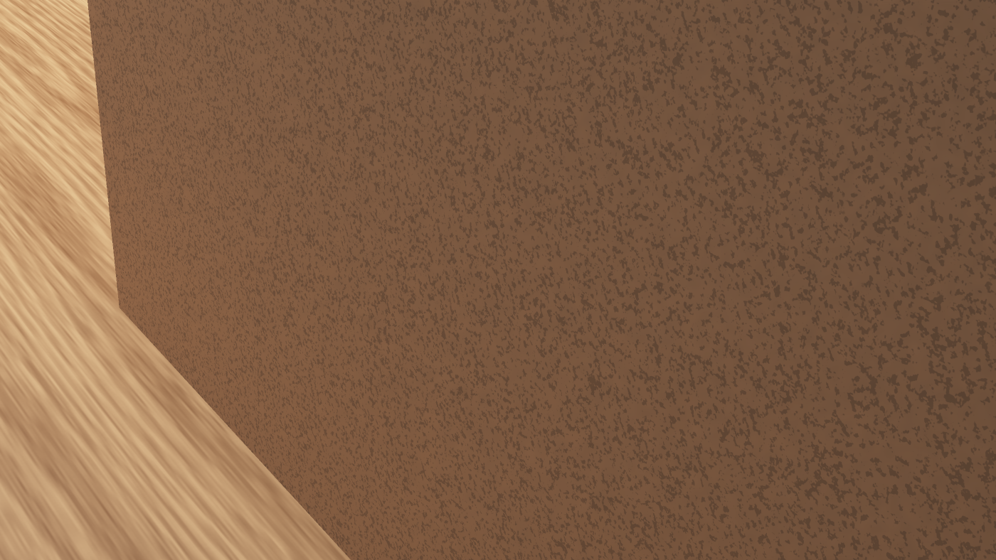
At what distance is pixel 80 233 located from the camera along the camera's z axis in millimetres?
374

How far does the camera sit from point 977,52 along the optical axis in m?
0.12

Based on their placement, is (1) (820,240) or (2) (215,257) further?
(2) (215,257)

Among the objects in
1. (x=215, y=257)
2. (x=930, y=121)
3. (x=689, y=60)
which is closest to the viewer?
(x=930, y=121)

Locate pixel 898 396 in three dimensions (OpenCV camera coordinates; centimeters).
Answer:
(3.9, 1.1, 13.2)

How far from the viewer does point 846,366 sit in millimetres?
137

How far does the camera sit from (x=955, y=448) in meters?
0.13

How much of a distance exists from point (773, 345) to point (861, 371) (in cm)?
1.2

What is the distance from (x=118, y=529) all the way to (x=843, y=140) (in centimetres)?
18.0

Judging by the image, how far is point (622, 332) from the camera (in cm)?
16.7

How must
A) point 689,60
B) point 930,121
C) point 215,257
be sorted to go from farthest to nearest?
1. point 215,257
2. point 689,60
3. point 930,121

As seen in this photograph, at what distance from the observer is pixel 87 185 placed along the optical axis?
0.40 m

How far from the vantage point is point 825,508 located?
14.5cm

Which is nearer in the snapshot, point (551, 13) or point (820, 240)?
point (820, 240)

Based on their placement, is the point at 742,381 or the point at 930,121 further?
the point at 742,381

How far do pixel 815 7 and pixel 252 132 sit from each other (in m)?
0.14

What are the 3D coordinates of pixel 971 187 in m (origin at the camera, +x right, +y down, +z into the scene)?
(0.042, -0.008, 0.119)

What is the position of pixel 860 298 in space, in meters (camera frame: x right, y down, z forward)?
(0.036, 0.002, 0.133)

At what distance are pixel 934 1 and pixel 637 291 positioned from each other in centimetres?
5.6

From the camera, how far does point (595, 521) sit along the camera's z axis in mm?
182

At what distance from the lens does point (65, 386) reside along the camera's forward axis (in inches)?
11.98

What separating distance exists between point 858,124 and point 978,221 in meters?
0.01

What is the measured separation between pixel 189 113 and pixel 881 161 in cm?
17.2
